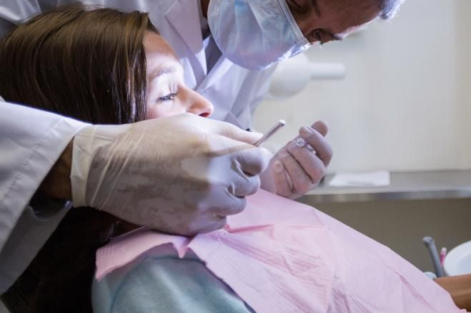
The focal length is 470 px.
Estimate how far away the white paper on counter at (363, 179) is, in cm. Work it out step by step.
Edges: (328, 180), (390, 179)
Actual size: about 28.5 cm
Apparent size = sqrt((390 - 328)^2 + (180 - 179)^2) = 62 px
Distance = focal length * actual size / apparent size = 470 * 28.5 / 62 = 216.0 cm
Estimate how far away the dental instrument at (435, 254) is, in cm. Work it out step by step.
Edges: (428, 236), (443, 276)
Actual size: about 12.0 cm
Apparent size = sqrt((443 - 428)^2 + (276 - 236)^2) = 43 px
Distance = focal length * actual size / apparent size = 470 * 12.0 / 43 = 131.2 cm
